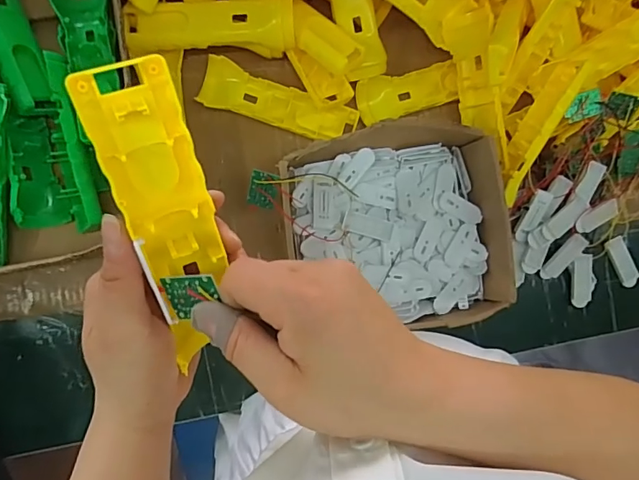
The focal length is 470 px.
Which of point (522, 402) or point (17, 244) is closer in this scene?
point (522, 402)

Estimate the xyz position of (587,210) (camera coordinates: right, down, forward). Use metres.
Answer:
(0.288, -0.032, 0.505)

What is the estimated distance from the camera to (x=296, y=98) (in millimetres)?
497

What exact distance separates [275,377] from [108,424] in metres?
0.109

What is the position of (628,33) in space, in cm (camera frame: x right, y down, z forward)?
(31.3, -20.9, 47.7)

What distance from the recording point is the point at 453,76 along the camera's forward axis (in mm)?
509

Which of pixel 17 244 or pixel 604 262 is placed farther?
pixel 604 262

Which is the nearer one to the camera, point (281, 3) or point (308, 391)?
point (308, 391)

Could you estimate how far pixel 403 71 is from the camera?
524mm

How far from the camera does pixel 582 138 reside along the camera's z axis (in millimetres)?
496

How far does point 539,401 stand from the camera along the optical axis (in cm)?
21.9

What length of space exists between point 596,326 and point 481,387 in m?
0.399

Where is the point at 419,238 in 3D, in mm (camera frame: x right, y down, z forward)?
(102, -2, 480)

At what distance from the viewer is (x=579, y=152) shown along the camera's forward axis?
508 mm

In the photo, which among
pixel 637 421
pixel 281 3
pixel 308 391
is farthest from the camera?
pixel 281 3

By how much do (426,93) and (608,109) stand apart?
0.187 metres

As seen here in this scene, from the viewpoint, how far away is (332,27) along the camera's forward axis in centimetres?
46.9

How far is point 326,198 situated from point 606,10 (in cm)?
35.4

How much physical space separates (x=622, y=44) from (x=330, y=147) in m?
0.318

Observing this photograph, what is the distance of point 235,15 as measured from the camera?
0.455 meters

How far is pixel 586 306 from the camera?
52.8 centimetres

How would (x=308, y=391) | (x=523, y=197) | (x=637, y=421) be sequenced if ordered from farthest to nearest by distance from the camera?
1. (x=523, y=197)
2. (x=637, y=421)
3. (x=308, y=391)

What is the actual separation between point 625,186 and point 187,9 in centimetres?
49.7
